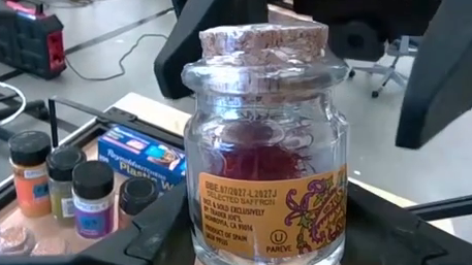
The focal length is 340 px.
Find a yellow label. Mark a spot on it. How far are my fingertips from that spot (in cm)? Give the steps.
Where the fingertips would meet: pixel (263, 194), depth: about 11.0 cm
Yellow label: pixel (275, 218), depth: about 6.9 cm
Ahead = object depth - fingertip depth = 6.9 - 11.0 = -4.1 cm
Right of the fingertips: about -0.1 cm
Down from the fingertips: about -0.2 cm
Straight-line distance = sqrt(ahead^2 + right^2 + down^2) = sqrt((-4.1)^2 + (-0.1)^2 + (-0.2)^2) = 4.1 cm
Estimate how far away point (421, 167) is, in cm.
203.6
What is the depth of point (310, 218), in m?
0.070
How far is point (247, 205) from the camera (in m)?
0.069
